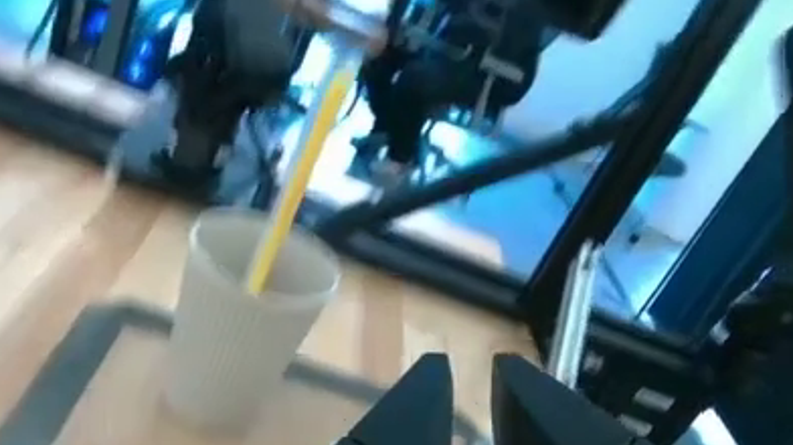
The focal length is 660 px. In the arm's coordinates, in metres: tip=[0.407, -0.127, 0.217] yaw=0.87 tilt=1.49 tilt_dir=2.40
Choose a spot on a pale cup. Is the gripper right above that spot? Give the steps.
Pale cup: at (241, 340)
Going straight down, the gripper lands: below the image
Error right in the image: about -0.049 m
Error up in the image: about 0.212 m
Image right, in the arm's axes = (cos(yaw), sin(yaw)) = (cos(0.87), sin(0.87)) = (0.645, 0.764)
Image up, in the arm's axes = (-sin(yaw), cos(yaw)) = (-0.764, 0.645)
Move = error right * image right + error up * image up = -0.049 * (0.645, 0.764) + 0.212 * (-0.764, 0.645) = (-0.194, 0.099) m
New position = tip + move = (0.407, -0.127) + (-0.194, 0.099) = (0.213, -0.028) m
Distance to move = sqrt((-0.194)^2 + 0.099^2) = 0.218 m
Lined up (within 0.02 m)? 0.218 >= 0.02, so no
